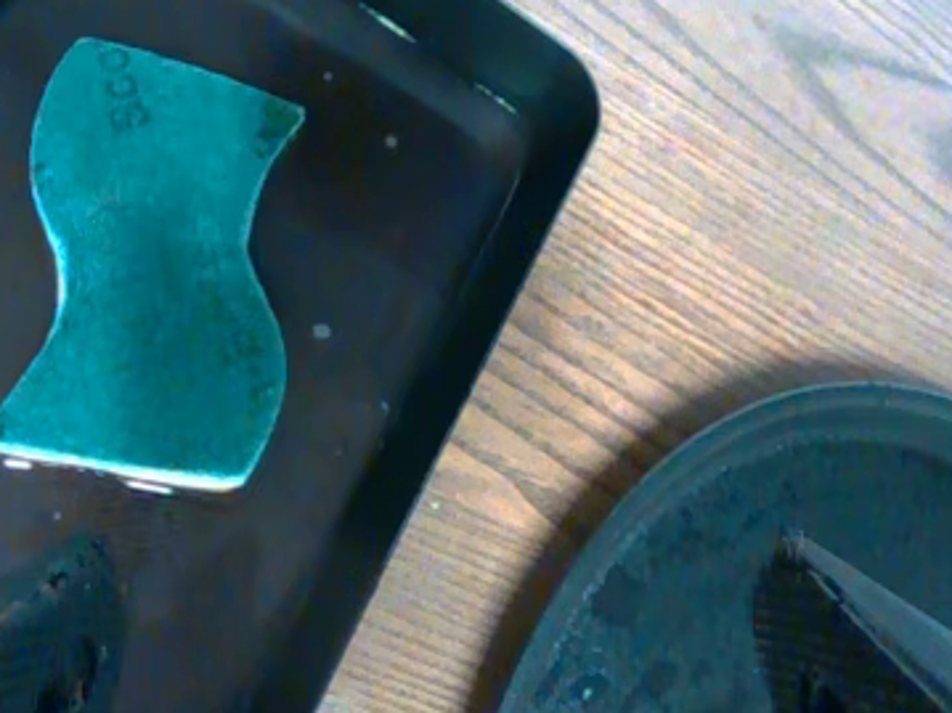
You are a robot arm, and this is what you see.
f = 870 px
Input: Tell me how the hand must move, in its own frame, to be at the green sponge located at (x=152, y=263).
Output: 0.077m to the left, 0.026m down, 0.138m forward
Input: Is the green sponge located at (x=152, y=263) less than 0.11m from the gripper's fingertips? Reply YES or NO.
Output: NO
